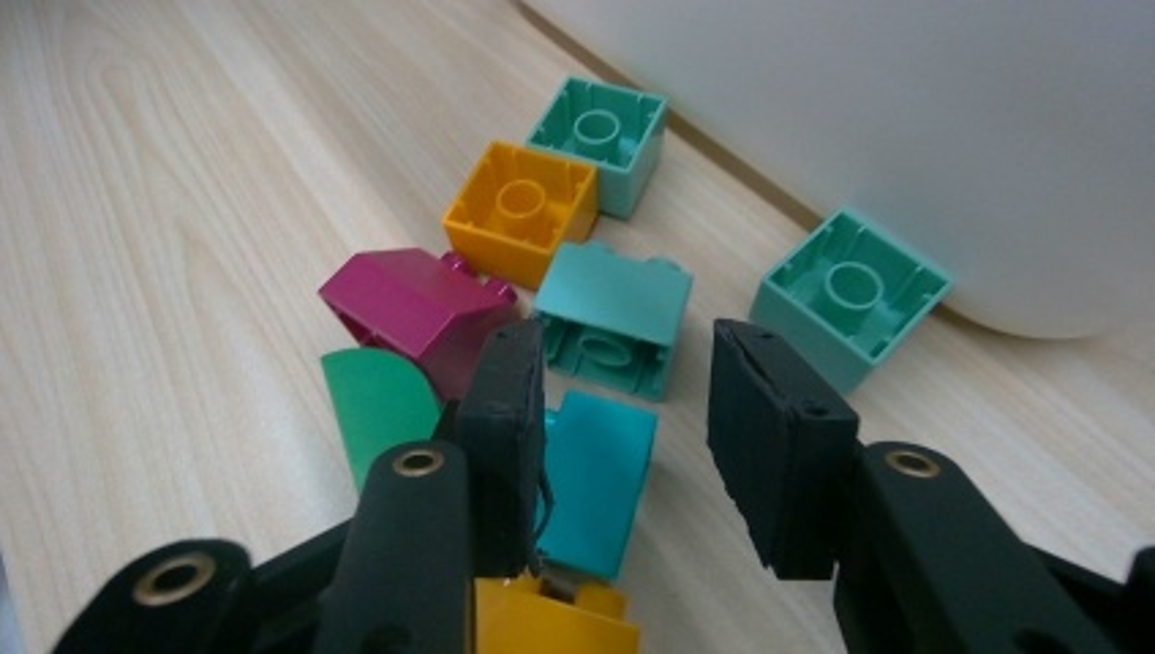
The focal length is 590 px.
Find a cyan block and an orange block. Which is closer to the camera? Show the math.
Cyan block: pixel (600, 429), depth ~ 11.4 cm
Orange block: pixel (524, 208), depth ~ 16.2 cm
Depths: 11.4 < 16.2
Closer: cyan block
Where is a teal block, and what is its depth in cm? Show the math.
Location: (611, 301)
Edge pixels: (538, 298), (675, 334)
Size in pixels = sqrt((675 - 538)**2 + (334 - 298)**2) = 142 px
Physical size ~ 3.0 cm
Depth = focal length * physical size / size in pixels = 590 * 3.0 / 142 = 12.5 cm
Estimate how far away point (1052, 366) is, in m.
0.148
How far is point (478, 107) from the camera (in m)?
0.206
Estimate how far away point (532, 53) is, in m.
0.220
